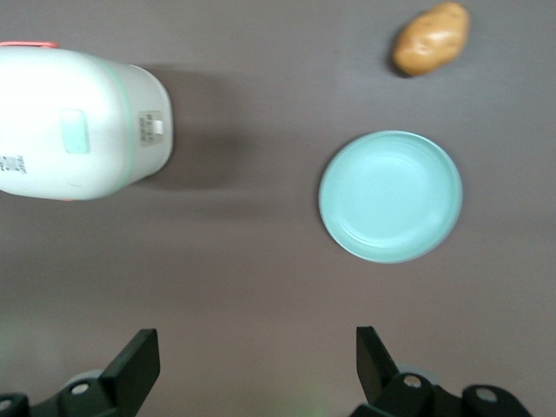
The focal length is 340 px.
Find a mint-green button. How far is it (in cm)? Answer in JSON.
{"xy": [72, 119], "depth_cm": 33.6}
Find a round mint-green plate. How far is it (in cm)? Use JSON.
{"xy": [391, 193], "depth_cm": 49.6}
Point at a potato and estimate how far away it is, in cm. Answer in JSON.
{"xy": [433, 39], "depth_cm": 39.5}
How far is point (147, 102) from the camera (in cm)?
41.3
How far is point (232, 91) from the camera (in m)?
0.49
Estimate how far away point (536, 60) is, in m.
0.43
